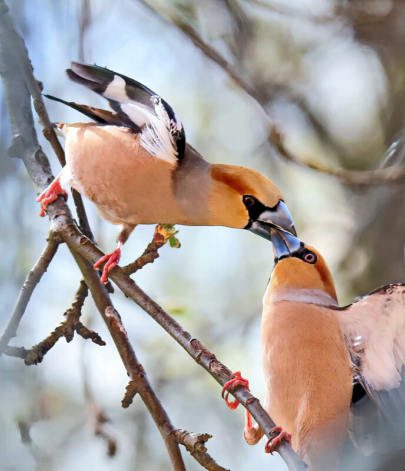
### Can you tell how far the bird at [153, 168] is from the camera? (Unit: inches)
14.9 in.

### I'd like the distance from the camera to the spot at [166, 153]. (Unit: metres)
0.378 m.

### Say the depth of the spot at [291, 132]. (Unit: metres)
0.428 m.

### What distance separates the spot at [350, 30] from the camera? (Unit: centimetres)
42.8 cm.

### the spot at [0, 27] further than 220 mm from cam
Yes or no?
Yes.

